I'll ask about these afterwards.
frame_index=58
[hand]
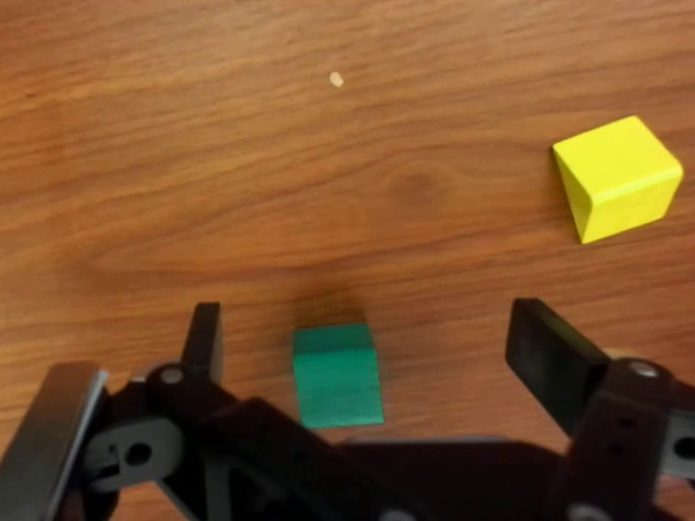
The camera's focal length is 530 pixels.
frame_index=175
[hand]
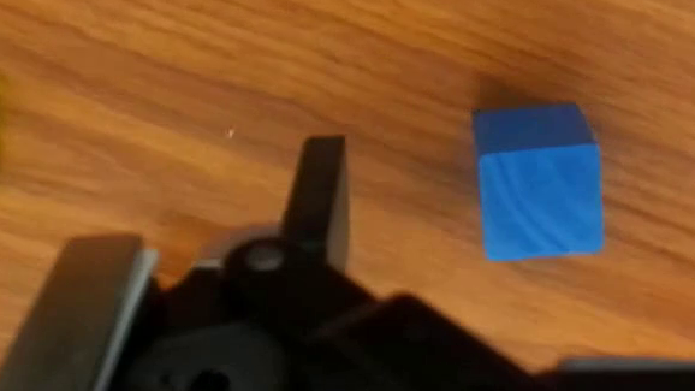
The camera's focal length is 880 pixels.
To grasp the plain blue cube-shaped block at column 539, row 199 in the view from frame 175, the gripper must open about 1.2 inches.
